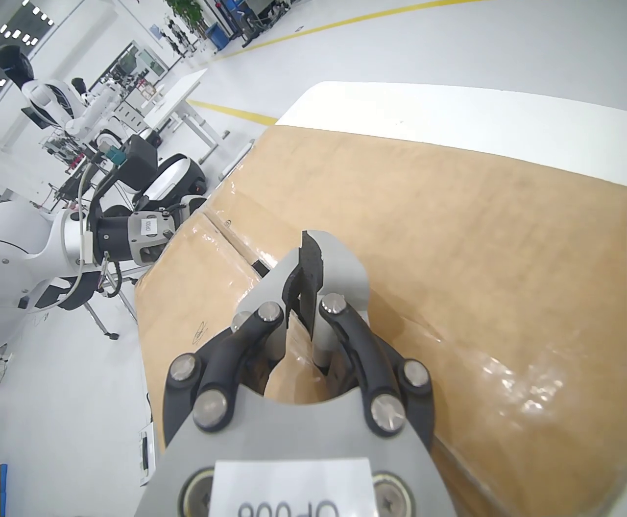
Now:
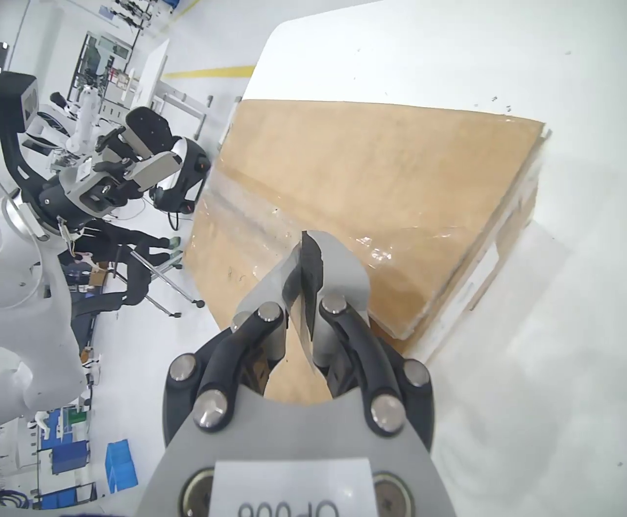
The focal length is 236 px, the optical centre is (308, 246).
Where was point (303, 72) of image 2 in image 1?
[336, 127]
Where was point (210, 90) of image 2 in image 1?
[229, 126]
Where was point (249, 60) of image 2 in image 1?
[274, 113]
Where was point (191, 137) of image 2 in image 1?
[196, 160]
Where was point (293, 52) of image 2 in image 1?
[329, 108]
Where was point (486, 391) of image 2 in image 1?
out of view
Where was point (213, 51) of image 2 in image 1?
[243, 95]
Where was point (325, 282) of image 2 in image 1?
moved
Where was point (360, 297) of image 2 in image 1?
moved
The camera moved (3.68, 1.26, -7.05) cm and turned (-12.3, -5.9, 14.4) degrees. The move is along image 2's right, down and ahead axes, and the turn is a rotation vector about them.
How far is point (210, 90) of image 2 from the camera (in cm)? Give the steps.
Same point in image 1: (229, 126)
Lens distortion: small
With the camera's turn undone = (229, 126) rotated by (12.3, 5.9, -14.4) degrees = (210, 85)
Parallax in y = 85 − 90 = -5 px, too small to triangulate
Depth ≈ 238.1 cm
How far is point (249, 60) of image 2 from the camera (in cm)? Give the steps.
Same point in image 1: (274, 113)
Lens distortion: too large to triangulate
Depth ≈ 192.7 cm
